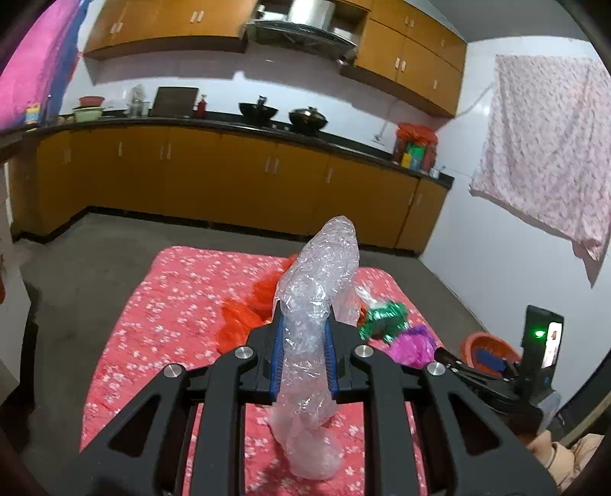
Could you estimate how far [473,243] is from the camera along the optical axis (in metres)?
1.507

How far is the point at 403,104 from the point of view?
1.915 meters

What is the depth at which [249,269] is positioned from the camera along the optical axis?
1.523ft

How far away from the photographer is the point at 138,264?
3.578 feet

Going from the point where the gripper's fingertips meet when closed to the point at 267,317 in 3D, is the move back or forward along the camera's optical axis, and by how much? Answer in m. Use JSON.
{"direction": "forward", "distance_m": 0.187}

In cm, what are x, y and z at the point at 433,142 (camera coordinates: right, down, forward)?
(126.8, -104.0, 191.1)

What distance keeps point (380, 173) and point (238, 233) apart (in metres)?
1.152

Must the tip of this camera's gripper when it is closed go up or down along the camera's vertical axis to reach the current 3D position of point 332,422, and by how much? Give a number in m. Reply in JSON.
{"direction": "down", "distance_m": 0.167}

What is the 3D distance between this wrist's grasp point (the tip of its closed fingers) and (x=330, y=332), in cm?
3.8

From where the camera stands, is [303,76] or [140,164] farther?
[303,76]

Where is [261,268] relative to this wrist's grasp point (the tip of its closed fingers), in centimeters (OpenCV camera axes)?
(-9.0, 0.8, 34.9)

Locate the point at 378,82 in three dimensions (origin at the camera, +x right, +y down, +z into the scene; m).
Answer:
(0.645, -1.453, 1.623)

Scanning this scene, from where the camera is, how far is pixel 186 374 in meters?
0.064

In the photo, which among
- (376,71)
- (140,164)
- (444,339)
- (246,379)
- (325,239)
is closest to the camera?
(246,379)

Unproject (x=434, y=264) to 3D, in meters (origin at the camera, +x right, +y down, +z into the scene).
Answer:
(1.177, 0.152, 1.919)

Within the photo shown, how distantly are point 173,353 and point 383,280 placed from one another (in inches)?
18.62

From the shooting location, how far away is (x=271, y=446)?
6.93 inches

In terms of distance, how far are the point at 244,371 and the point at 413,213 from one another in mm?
2049

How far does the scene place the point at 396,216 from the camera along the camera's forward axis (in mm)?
1854

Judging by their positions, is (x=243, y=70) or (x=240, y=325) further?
(x=243, y=70)

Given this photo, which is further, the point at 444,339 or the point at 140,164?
the point at 140,164

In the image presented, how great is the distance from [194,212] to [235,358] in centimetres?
171.0

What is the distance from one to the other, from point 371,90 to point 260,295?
2.271m

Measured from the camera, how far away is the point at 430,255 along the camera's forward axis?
1.976 meters

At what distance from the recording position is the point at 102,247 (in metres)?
1.090

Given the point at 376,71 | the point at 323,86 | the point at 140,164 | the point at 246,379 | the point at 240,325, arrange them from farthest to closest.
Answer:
the point at 323,86 > the point at 376,71 > the point at 140,164 > the point at 240,325 > the point at 246,379

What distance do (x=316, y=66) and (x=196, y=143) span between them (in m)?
1.279
